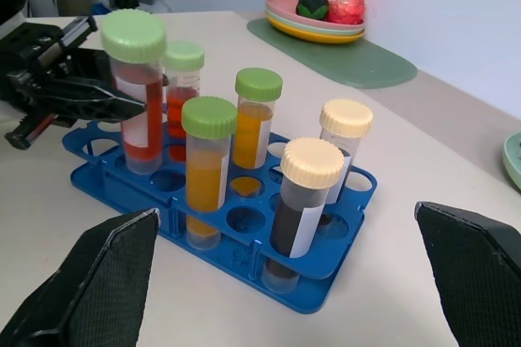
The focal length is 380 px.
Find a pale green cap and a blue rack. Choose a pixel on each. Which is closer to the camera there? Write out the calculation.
Pale green cap: at (133, 35), depth ≈ 21.1 cm
Blue rack: at (244, 220), depth ≈ 27.2 cm
Depths: 21.1 < 27.2
Closer: pale green cap
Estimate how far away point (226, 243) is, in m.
0.29
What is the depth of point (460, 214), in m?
0.09
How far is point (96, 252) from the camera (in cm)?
7.1
